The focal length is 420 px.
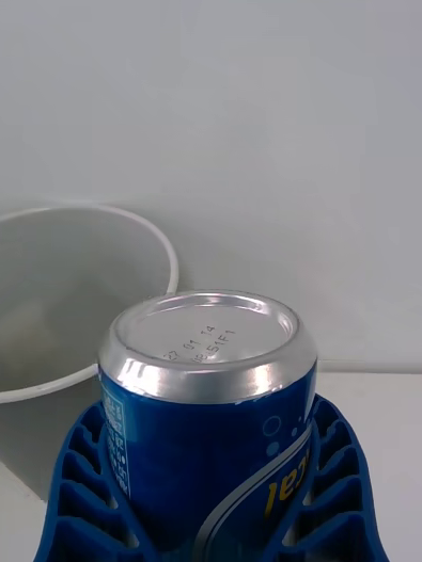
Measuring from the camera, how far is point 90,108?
0.323 metres

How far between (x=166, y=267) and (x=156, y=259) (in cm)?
2.6

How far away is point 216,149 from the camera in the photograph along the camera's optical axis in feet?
1.126

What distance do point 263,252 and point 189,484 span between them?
0.333 meters

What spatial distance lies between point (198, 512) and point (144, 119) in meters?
0.299

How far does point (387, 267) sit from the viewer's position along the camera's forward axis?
1.374 ft

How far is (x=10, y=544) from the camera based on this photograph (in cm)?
38.3

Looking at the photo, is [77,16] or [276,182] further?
[276,182]

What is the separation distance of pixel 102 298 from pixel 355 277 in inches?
10.24

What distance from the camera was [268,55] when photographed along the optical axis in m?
0.293

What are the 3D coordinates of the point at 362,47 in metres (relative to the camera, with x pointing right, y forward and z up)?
(0.106, 0.286, 0.164)

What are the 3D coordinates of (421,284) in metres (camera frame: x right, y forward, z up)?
(0.216, 0.431, -0.003)

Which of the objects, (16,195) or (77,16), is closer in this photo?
(77,16)

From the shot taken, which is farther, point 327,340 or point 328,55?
point 327,340

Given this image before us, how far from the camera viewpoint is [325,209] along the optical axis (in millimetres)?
376

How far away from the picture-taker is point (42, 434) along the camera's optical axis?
0.276 m

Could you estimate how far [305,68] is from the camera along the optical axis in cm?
29.7
